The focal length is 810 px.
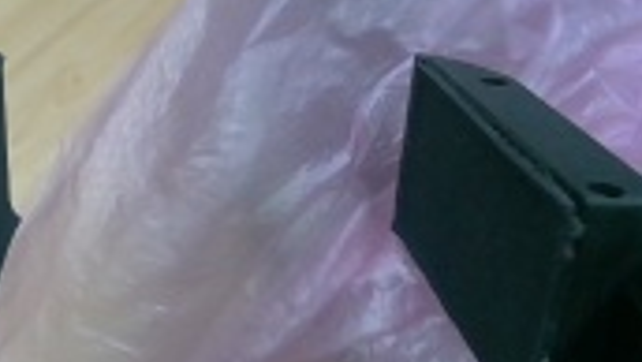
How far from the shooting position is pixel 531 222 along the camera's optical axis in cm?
8.8

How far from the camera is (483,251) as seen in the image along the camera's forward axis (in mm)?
98

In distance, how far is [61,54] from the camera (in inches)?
17.79

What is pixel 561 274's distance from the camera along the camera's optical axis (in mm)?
84

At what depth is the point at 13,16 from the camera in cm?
47.2

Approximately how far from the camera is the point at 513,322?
9.2 centimetres

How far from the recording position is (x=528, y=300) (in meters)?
0.089

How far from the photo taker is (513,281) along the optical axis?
92mm

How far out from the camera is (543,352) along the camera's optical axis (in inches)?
3.45

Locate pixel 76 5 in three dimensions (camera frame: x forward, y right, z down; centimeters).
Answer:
(48.7, -15.3, -11.0)

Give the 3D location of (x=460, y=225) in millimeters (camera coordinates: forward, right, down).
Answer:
(103, 16, 5)
